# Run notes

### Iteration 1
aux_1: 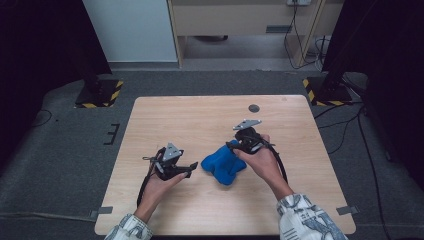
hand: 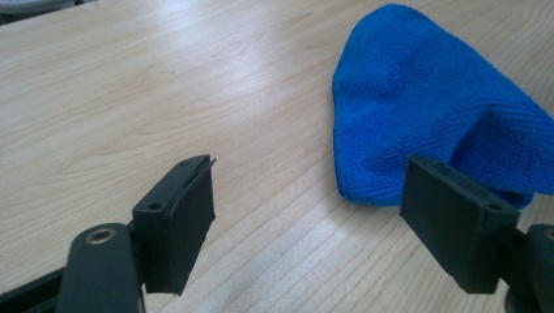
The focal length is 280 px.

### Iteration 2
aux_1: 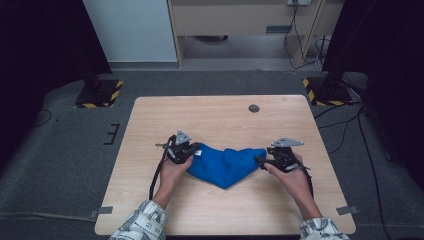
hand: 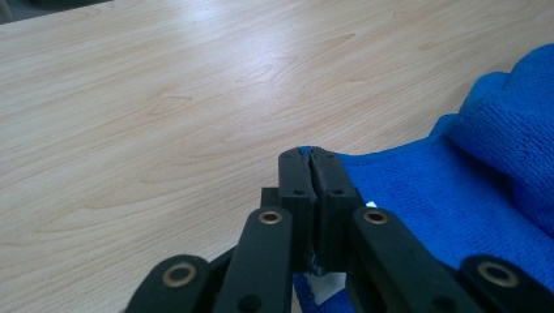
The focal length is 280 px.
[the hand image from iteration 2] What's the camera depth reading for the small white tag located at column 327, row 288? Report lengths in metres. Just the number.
0.085
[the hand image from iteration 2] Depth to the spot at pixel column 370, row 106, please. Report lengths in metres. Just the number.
0.213
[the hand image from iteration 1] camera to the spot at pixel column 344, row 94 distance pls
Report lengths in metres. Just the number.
0.206
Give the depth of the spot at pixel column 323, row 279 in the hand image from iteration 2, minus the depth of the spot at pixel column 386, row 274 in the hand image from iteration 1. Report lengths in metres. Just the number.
-0.058
